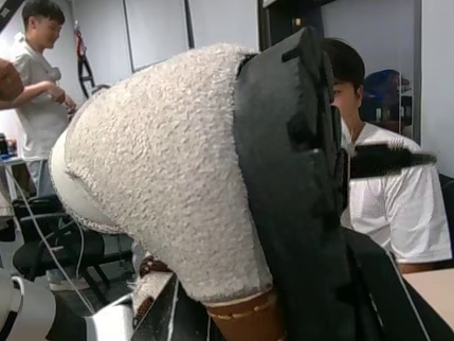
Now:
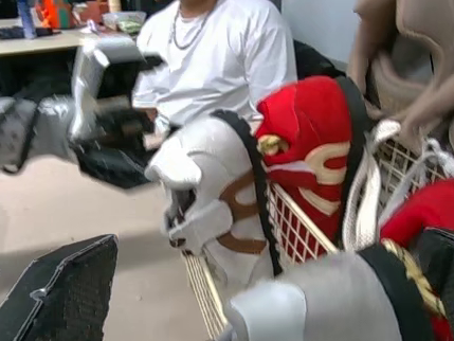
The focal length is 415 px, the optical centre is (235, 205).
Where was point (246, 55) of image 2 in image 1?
[387, 195]
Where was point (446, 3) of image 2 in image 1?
out of view
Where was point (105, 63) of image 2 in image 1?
hidden
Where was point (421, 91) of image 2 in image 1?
out of view
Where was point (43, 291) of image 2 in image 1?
on the gripper
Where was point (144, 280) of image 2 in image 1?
out of view
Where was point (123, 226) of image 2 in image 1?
out of view
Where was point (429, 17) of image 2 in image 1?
out of view
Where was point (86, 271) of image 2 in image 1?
on the gripper
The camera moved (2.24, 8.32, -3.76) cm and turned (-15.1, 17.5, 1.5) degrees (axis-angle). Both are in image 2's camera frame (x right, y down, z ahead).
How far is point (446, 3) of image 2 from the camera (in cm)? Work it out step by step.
Match in image 1: out of view, so can't triangulate
Depth ≈ 21.5 cm
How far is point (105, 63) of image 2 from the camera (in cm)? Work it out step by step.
Match in image 1: hidden, so can't triangulate
Depth ≈ 31.2 cm
